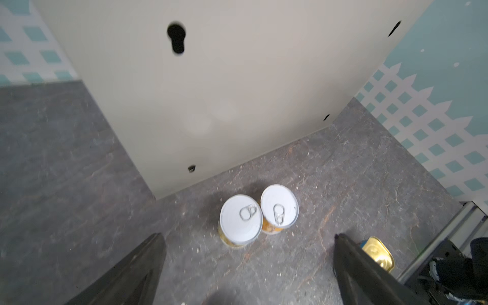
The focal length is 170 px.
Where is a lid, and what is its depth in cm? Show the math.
Pixel: (278, 199)
Opposite edges: (260, 206), (298, 206)
Span in pixels = 298 - 260 = 38 px
Real span: about 7.5 cm
Depth = focal length * real span / span in pixels = 170 * 7.5 / 38 = 33.6 cm
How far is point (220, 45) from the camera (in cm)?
16.4
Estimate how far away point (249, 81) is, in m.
0.219
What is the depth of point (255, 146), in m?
0.381
